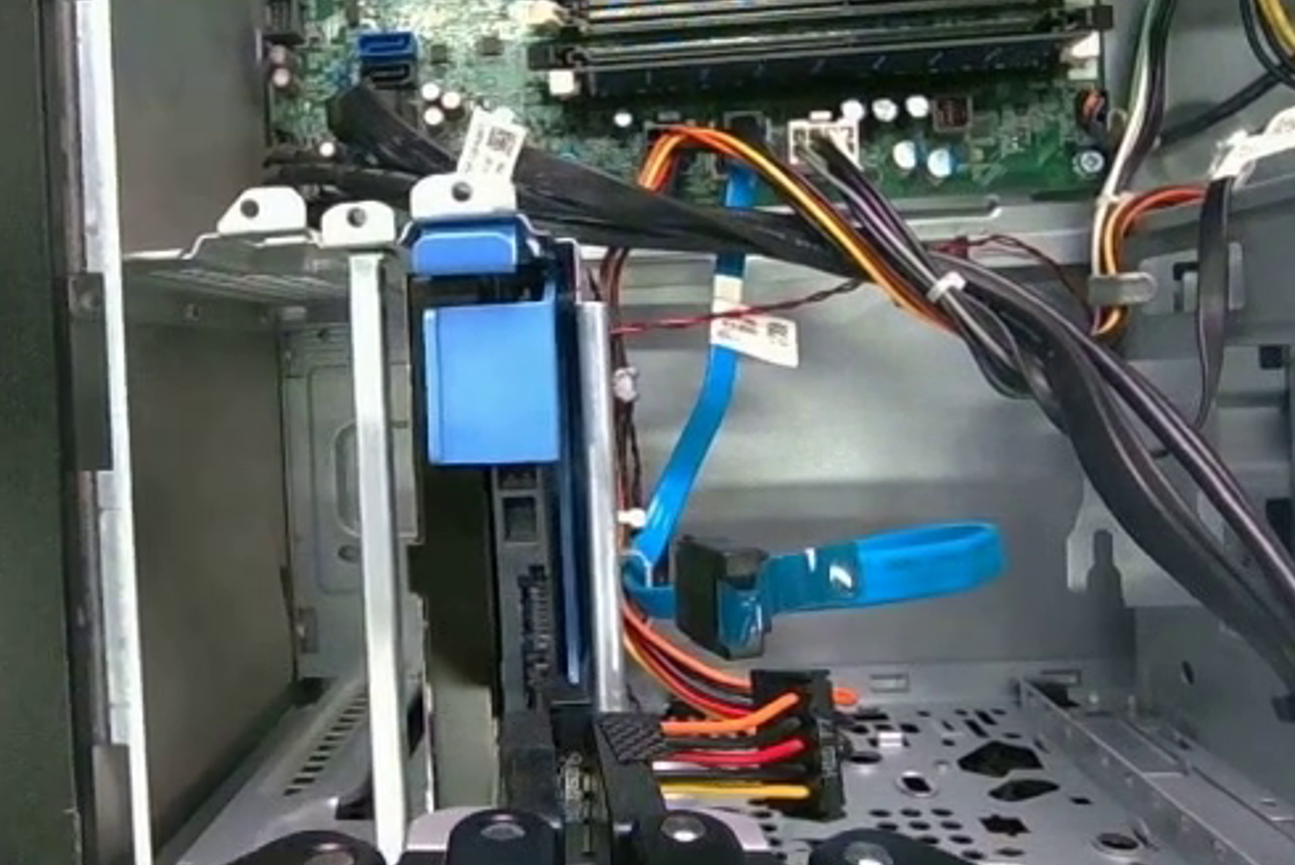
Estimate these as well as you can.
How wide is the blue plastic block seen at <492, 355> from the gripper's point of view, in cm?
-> 2.2 cm
